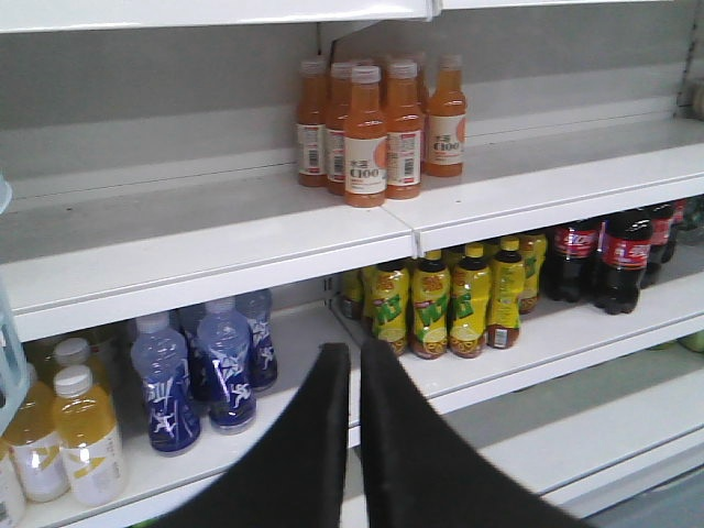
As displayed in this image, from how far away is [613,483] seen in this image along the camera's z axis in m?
1.103

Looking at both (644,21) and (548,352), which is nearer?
(548,352)

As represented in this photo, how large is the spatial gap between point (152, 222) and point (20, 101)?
0.243 metres

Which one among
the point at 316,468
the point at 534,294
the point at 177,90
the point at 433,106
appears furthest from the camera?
the point at 534,294

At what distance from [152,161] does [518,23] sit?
729 mm

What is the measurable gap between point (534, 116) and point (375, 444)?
3.859 feet

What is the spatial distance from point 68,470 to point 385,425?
2.243ft

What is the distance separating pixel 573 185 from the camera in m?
0.883

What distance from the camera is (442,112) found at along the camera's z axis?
0.891 metres

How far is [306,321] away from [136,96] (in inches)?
20.15

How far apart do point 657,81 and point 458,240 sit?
0.833 metres

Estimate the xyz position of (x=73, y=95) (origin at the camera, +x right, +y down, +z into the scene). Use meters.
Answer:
(-0.377, -0.207, 0.753)

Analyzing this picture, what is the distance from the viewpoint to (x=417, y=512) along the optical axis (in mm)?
61

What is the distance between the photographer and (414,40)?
0.978 metres

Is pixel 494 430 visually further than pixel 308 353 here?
Yes

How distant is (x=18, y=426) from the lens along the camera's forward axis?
2.064ft

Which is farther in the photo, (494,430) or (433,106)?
(494,430)

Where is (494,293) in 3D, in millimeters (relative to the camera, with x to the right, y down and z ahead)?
(250, 81, 938)

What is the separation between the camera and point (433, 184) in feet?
2.954

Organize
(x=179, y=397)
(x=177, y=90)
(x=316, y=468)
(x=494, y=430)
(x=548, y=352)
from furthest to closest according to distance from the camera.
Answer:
1. (x=494, y=430)
2. (x=548, y=352)
3. (x=177, y=90)
4. (x=179, y=397)
5. (x=316, y=468)

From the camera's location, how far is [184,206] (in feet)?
2.454

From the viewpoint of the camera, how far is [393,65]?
79.0 centimetres

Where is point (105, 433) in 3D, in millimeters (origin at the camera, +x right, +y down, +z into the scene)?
(-280, 216, 633)
